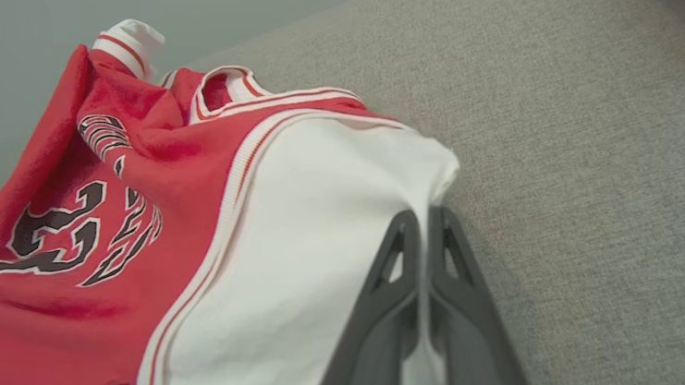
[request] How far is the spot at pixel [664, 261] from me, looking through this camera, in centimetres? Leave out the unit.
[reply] 15
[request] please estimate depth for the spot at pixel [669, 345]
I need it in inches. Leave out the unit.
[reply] 5
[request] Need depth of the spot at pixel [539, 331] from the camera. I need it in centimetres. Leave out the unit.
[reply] 16
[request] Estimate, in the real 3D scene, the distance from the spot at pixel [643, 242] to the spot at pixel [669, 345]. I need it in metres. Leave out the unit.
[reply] 0.04
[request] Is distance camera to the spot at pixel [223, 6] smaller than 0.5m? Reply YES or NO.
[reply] NO
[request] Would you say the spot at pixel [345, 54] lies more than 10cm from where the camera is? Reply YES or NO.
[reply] YES
